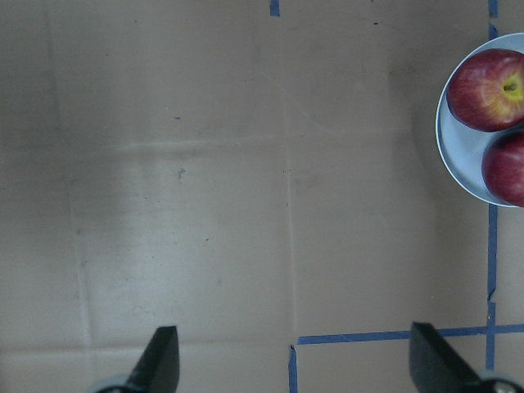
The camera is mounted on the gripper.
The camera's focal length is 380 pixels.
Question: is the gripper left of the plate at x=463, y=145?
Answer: yes

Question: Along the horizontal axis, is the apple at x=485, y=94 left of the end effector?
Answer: no

